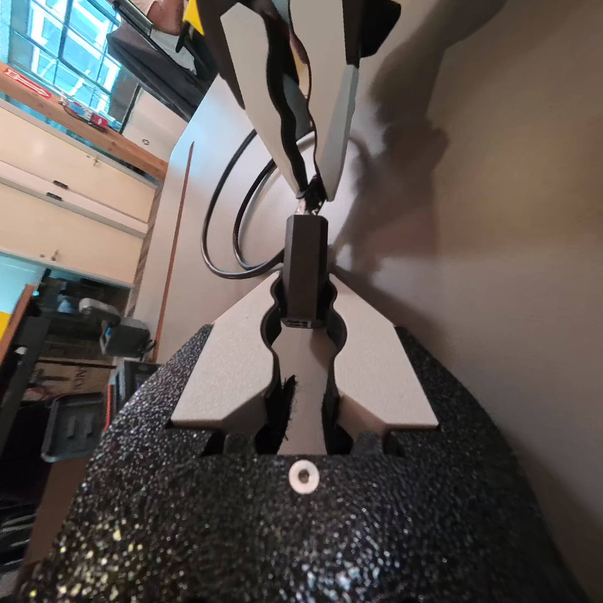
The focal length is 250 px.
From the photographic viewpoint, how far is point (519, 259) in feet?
0.325

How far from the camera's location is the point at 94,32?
3880 mm

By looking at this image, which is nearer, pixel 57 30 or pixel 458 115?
pixel 458 115

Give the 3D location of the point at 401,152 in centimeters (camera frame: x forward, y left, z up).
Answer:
(15.4, -6.1, 9.1)

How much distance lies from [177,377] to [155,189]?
5.757 metres

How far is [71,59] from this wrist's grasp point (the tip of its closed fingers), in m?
6.483

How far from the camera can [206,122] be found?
533mm

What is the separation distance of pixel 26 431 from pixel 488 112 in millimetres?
1846

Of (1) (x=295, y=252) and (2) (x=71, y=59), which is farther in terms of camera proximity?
(2) (x=71, y=59)

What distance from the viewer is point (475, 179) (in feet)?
0.391

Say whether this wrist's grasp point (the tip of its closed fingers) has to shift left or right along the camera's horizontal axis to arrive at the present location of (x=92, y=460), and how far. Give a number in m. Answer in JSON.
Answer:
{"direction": "left", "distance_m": 0.046}

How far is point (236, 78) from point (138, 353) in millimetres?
385

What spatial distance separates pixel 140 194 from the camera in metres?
4.427

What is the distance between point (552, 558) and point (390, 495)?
2.8cm

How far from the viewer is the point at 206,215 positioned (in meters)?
0.357

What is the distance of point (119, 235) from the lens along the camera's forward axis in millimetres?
3906

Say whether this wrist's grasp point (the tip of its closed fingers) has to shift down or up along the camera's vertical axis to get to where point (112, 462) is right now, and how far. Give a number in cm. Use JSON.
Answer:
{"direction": "down", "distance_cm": 5.0}

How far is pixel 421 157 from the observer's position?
0.472 ft

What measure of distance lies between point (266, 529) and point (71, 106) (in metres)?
3.996

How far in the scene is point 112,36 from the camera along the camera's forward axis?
1.473 metres

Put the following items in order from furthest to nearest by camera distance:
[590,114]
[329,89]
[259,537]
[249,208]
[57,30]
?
[57,30] → [249,208] → [329,89] → [590,114] → [259,537]

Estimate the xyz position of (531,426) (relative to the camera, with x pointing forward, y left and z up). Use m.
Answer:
(0.084, -0.076, -0.042)

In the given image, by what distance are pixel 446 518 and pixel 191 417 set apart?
0.188 ft

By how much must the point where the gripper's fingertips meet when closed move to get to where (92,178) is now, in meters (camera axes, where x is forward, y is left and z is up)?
(3.746, 3.226, 1.874)

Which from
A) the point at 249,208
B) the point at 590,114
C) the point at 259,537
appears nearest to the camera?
the point at 259,537

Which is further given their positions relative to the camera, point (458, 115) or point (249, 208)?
point (249, 208)

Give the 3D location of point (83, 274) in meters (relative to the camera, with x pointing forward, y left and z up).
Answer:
(3.312, 2.851, 0.360)
